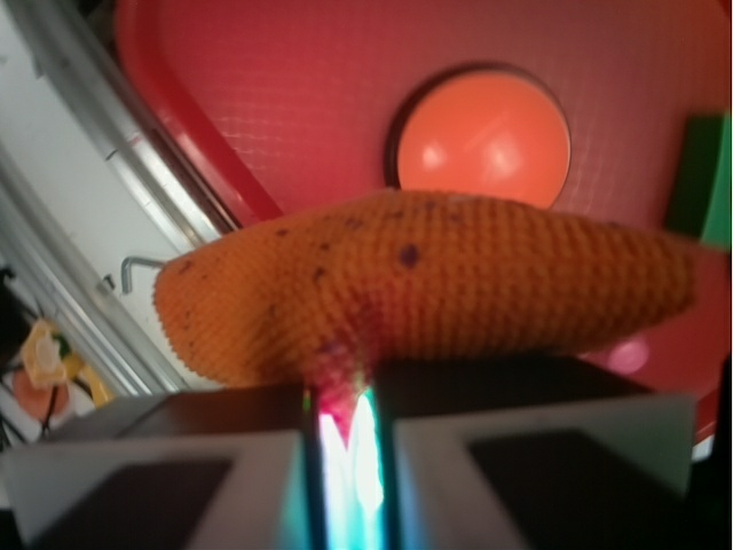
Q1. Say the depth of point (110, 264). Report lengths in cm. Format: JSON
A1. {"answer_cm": 24.8}

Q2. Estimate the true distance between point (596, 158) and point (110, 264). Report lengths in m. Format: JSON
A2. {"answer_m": 0.298}

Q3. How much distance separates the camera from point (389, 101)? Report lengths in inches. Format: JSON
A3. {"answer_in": 7.5}

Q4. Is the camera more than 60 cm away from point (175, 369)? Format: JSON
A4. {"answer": false}

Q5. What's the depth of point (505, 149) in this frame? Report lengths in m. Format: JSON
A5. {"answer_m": 0.172}

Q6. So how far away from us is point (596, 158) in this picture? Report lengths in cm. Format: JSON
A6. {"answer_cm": 18.4}

